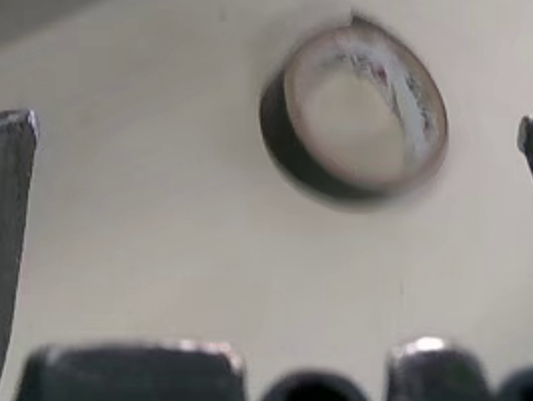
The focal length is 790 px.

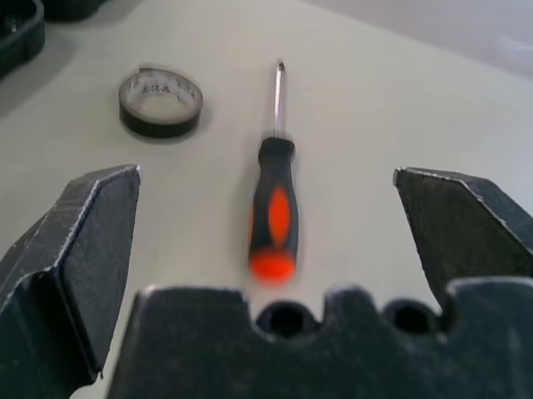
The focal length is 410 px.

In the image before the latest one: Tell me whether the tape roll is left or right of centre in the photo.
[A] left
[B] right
B
